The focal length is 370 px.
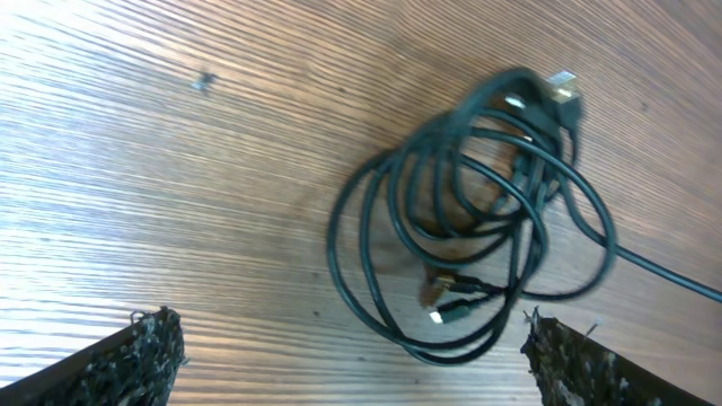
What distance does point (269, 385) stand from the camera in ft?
0.773

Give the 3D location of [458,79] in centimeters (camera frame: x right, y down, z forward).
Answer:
(5.8, -7.5, 21.8)

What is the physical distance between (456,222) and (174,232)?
0.566ft

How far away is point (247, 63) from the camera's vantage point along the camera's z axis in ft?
0.579

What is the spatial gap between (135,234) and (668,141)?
396 mm

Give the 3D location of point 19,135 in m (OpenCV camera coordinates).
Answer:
(-0.145, -0.029, 0.154)

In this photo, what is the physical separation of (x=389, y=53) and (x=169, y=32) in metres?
0.108

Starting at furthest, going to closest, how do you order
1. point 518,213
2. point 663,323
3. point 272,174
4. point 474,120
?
point 663,323 > point 518,213 > point 474,120 > point 272,174

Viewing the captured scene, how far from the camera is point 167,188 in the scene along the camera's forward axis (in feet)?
0.591

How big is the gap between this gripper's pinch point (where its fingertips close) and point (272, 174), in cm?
12.2

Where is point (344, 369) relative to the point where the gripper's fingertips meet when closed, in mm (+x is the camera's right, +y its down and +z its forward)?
(-11, 81, 158)

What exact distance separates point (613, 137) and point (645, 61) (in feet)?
0.189

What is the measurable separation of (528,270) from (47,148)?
28.4 centimetres

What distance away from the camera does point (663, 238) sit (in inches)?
13.51

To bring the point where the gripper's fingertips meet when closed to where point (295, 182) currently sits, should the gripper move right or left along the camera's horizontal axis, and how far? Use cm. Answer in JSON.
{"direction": "left", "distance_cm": 3.6}

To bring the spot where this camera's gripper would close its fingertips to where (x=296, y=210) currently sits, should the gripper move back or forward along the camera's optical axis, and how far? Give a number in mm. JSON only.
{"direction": "forward", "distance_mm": 111}

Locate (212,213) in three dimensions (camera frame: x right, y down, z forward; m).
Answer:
(-0.078, 0.005, 0.191)

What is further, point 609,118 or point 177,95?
point 609,118

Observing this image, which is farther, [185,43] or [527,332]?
[527,332]

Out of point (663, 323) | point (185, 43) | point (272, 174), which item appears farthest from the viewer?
point (663, 323)

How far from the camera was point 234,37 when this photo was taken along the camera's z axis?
0.171 meters

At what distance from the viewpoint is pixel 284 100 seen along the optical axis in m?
0.188

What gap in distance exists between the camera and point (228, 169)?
0.187 metres

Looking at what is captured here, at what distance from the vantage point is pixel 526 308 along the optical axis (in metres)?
0.302

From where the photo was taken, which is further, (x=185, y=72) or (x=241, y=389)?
(x=241, y=389)

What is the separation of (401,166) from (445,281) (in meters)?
0.096

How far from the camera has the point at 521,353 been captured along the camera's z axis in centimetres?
31.9
